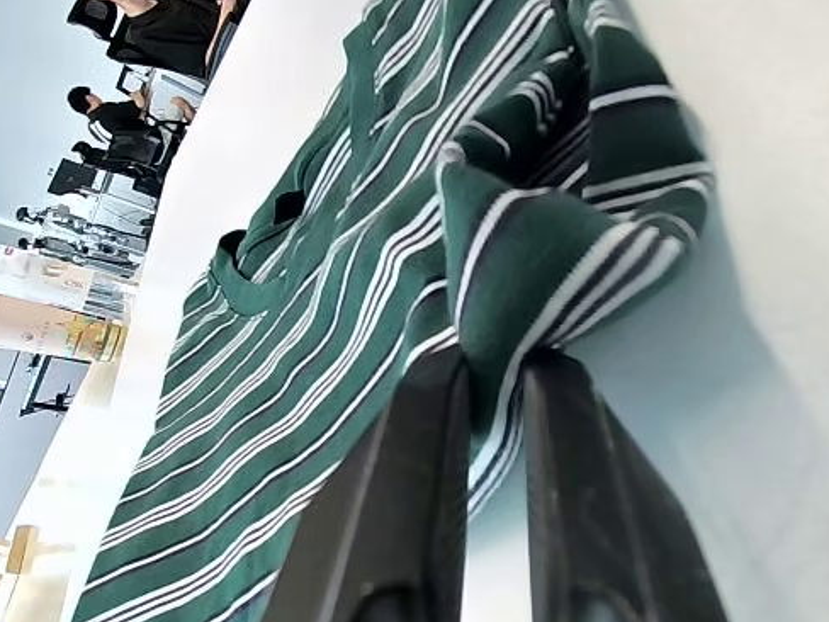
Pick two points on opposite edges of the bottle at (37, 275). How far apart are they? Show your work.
Physical size ≈ 5.8 cm
Edge pixels: (31, 300), (42, 255)
Size in pixels = sqrt((42 - 31)^2 + (300 - 255)^2) = 46 px
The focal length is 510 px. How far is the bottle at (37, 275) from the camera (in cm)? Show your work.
Distance = focal length * physical size / size in pixels = 510 * 5.8 / 46 = 64.3 cm
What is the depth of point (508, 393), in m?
0.085
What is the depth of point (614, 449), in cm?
6.7
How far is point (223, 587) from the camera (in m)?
0.177
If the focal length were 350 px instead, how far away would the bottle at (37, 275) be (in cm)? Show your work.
Distance = focal length * physical size / size in pixels = 350 * 5.8 / 46 = 44.1 cm
